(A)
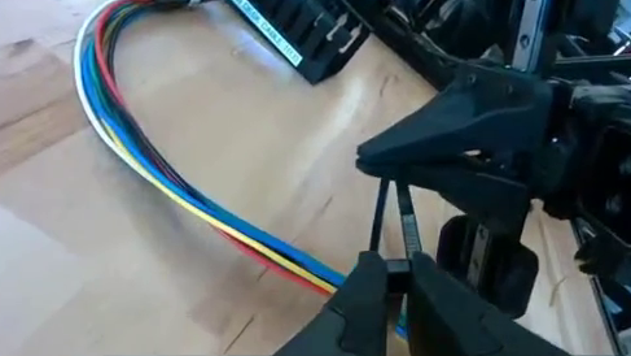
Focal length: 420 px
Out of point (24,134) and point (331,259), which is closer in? point (24,134)
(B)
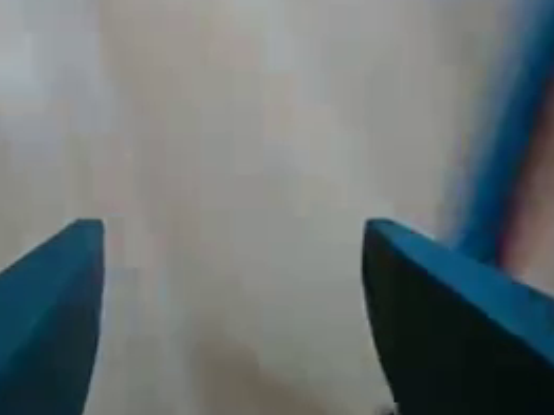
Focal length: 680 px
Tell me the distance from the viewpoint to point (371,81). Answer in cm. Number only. 17.1
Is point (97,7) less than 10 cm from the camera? No.
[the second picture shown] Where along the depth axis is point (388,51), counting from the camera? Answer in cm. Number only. 17.6
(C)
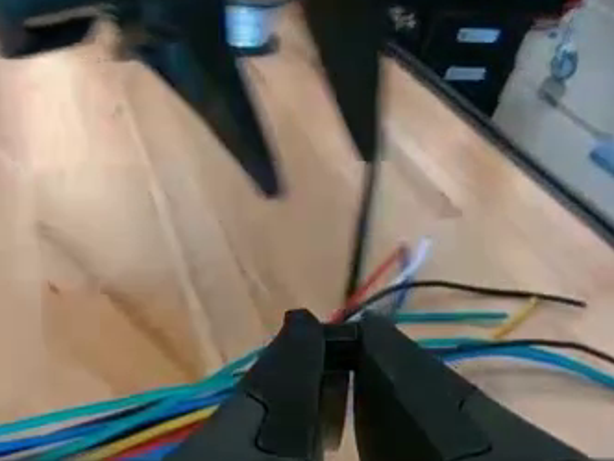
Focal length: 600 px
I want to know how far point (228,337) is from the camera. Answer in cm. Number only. 20.7
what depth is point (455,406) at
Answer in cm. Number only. 7.0
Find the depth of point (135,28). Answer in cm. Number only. 19.5
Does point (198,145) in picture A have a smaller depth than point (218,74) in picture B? No.
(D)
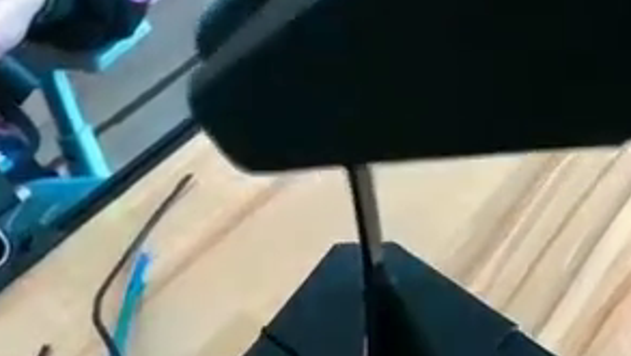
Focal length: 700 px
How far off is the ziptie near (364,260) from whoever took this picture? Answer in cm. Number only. 9.8
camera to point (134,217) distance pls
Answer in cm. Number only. 30.2
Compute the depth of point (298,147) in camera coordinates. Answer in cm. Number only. 7.8
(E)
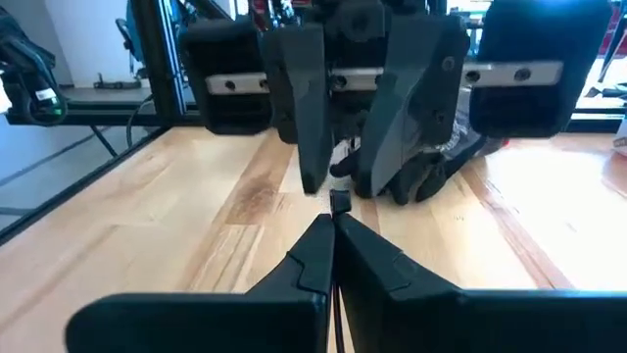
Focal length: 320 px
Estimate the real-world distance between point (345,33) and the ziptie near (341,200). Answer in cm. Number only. 8.9
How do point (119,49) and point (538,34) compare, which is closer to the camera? point (538,34)
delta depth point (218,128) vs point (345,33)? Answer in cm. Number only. 3.8
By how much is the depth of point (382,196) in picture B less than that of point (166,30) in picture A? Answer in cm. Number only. 11.0
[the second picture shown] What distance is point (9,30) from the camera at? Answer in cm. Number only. 17.3
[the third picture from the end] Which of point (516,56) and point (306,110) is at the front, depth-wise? point (306,110)
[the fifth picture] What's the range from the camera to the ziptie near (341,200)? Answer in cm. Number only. 10.8
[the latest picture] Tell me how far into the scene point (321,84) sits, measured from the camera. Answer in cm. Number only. 12.9
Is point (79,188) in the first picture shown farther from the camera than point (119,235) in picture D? No.
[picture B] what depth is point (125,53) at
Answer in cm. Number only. 17.2
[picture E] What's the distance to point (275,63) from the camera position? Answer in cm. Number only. 15.4
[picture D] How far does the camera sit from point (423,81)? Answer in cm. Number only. 6.9
